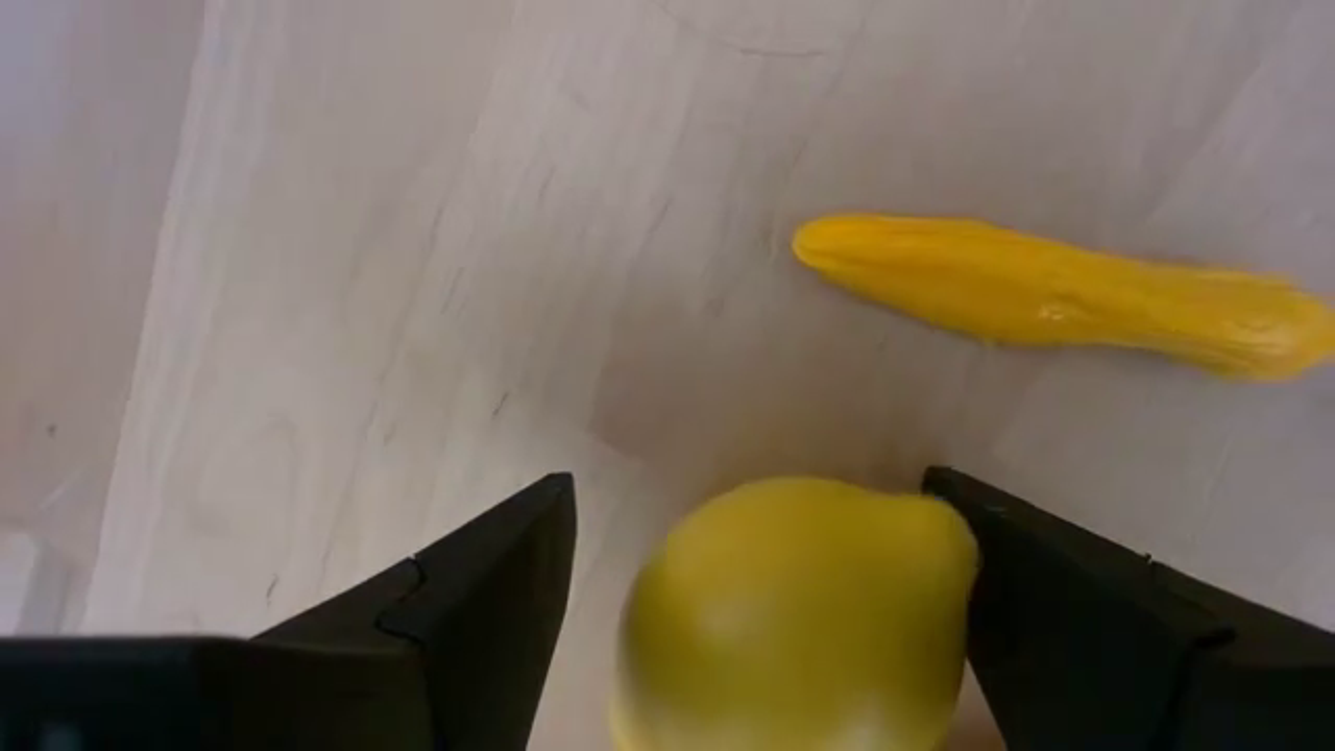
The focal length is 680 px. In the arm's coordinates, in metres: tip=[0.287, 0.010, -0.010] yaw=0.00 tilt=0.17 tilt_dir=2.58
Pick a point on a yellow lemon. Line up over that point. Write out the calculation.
Yellow lemon: at (799, 612)
Where the gripper would land: (736, 499)
Gap right in the picture ≈ 0.009 m
Gap up in the picture ≈ -0.001 m
Picture right, in the arm's axes = (cos(yaw), sin(yaw)) = (cos(0.00), sin(0.00)) = (1.000, 0.000)
Picture up, in the arm's axes = (-sin(yaw), cos(yaw)) = (0.000, 1.000)
Move = gap right · picture right + gap up · picture up = 0.009 · (1.000, 0.000) + (-0.001) · (0.000, 1.000) = (0.009, -0.001) m
Goal = tip + move = (0.287, 0.010) + (0.009, -0.001) = (0.296, 0.009) m
Distance to move = √(0.009² + (-0.001)²) = 0.009 m
Lined up to begin with (within 0.02 m)? 0.009 < 0.02, so yes
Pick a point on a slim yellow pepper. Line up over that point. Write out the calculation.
Slim yellow pepper: at (1064, 297)
Where the gripper would land: (736, 499)
Gap right in the picture ≈ 0.041 m
Gap up in the picture ≈ 0.035 m
Picture right, in the arm's axes = (cos(yaw), sin(yaw)) = (cos(0.00), sin(0.00)) = (1.000, 0.000)
Picture up, in the arm's axes = (-sin(yaw), cos(yaw)) = (0.000, 1.000)
Move = gap right · picture right + gap up · picture up = 0.041 · (1.000, 0.000) + 0.035 · (0.000, 1.000) = (0.041, 0.035) m
Goal = tip + move = (0.287, 0.010) + (0.041, 0.035) = (0.328, 0.045) m
Distance to move = √(0.041² + 0.035²) = 0.054 m
Lined up to begin with (within 0.02 m)? 0.054 ≥ 0.02, so no
